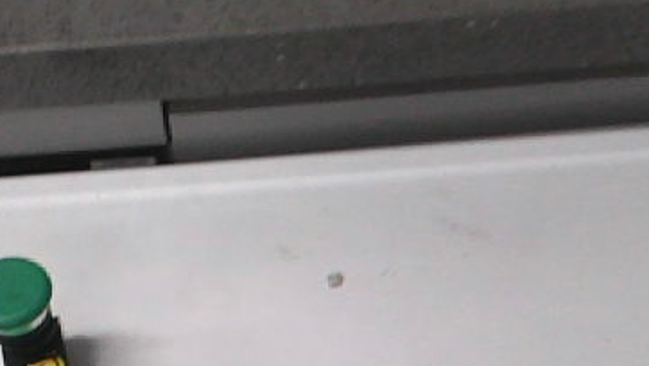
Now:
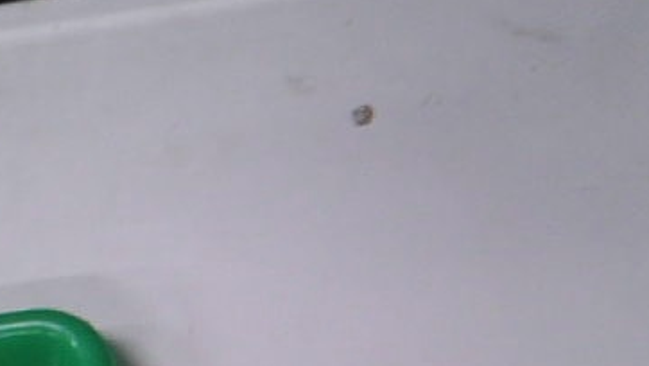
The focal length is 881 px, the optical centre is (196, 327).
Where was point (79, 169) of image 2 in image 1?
[113, 304]
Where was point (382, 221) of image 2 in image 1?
[347, 360]
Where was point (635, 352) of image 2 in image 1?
out of view
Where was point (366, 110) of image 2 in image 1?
[338, 276]
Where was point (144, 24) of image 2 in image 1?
[168, 198]
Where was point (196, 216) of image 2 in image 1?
[204, 346]
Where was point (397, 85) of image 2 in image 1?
[360, 259]
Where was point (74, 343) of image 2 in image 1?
out of view
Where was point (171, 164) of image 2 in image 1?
[185, 305]
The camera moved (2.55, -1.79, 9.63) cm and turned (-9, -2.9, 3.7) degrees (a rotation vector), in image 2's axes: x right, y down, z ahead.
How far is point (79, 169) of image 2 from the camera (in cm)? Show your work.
Match in image 1: (113, 304)
Lens distortion: small
Without the rotation = (113, 304) rotated by (9, 2.9, -3.7) degrees = (151, 168)
Disparity in x = 151 − 79 = 72 px
Pixels from centre = 151 − 196 = -45 px
Depth = (focal length × move right − pixels from centre × move ahead) / disparity = (881 × 2.55 − (-45) × 9.63) / 72 = (2246.55 − (-433.35)) / 72 = 2679.9 / 72 = 37.2 cm
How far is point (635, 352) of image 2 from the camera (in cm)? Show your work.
Match in image 1: out of view, so can't triangulate
Estimated depth ≈ 30.5 cm
